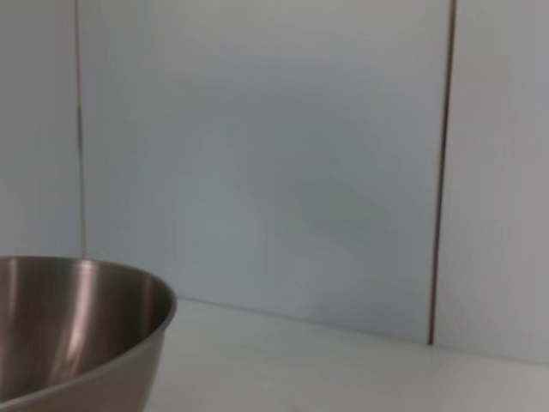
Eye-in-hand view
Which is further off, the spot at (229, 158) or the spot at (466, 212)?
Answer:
The spot at (229, 158).
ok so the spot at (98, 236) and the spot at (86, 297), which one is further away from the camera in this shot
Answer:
The spot at (98, 236).
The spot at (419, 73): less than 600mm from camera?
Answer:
Yep.
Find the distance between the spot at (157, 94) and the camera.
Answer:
533mm.
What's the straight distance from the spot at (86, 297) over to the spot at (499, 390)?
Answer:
306mm.
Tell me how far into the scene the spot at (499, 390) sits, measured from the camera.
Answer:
395mm.
